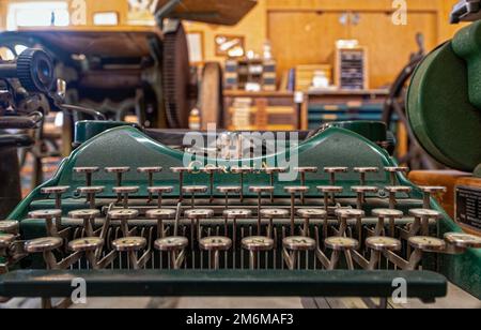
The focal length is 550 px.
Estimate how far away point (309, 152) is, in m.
0.27
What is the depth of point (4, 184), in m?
0.30
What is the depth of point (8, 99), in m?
0.28
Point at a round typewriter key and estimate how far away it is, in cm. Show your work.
Position in the image: (43, 244)
Edges: (25, 248), (62, 241)
Size in the image = √((62 - 25)² + (248 - 241)²) = 38 px
Real size ≈ 1.4 cm
Depth = focal length × real size / size in the image = 550 × 1.4 / 38 = 20.3 cm
